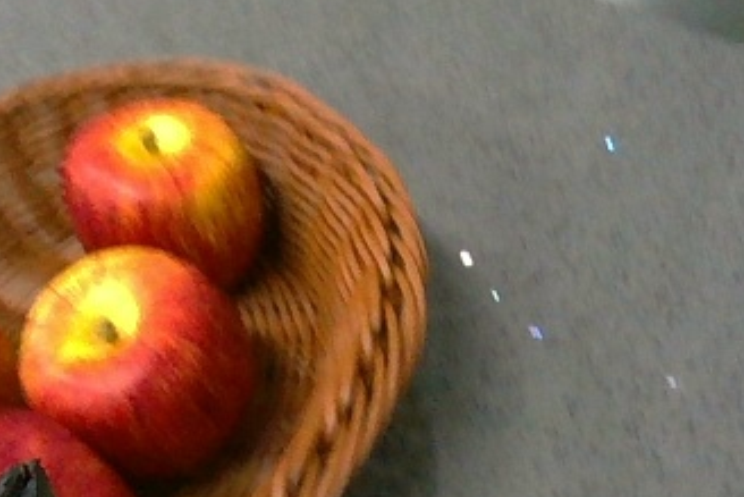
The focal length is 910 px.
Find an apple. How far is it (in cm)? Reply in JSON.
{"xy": [139, 357], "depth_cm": 25.8}
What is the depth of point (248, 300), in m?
0.34
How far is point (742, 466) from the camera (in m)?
0.29
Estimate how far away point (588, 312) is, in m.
0.34
